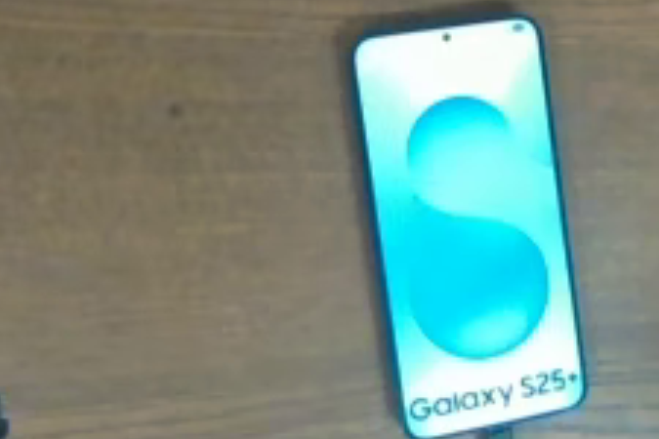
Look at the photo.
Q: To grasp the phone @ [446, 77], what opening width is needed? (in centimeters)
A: Just about 7.3 centimeters.
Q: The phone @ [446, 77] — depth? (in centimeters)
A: The phone @ [446, 77] sits about 36.3 centimeters away.
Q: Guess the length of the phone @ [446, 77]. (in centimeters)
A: Somewhere around 15.6 centimeters.
